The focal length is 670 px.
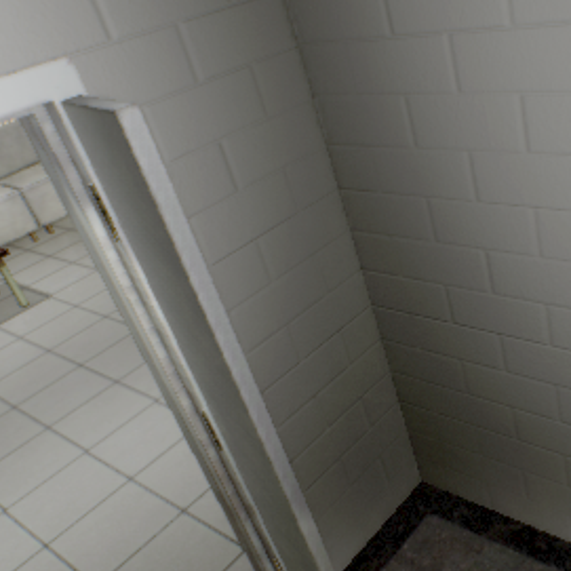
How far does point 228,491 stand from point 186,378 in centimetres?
51

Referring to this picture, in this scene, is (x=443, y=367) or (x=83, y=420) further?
(x=83, y=420)

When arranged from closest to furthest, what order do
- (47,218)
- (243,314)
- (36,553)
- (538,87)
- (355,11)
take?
(538,87), (355,11), (243,314), (36,553), (47,218)

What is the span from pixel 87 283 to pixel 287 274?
4.63m

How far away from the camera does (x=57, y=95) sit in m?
1.83

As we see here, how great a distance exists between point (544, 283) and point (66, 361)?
13.8 ft

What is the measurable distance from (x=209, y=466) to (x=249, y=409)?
63 cm

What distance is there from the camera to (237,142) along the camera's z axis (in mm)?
2181

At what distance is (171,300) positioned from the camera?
1.94 m

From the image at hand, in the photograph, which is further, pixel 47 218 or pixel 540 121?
pixel 47 218

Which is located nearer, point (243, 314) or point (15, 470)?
point (243, 314)

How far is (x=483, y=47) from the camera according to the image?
1760mm

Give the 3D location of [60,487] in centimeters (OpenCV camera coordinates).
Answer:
(-120, 114, 404)

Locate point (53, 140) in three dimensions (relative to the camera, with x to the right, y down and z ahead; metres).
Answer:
(-0.56, -0.36, 1.90)

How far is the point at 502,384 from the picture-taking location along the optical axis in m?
2.36

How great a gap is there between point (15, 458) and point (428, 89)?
3585mm

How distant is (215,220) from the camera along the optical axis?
7.13ft

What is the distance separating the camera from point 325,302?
2.53m

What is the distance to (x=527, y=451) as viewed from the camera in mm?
2446

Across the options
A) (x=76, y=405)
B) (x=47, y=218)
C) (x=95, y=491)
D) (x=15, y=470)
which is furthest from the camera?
(x=47, y=218)

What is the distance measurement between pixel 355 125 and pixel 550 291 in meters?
0.84

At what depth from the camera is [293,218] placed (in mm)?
2372

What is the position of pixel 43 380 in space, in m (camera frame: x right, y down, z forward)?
(-1.65, 0.70, 5.25)
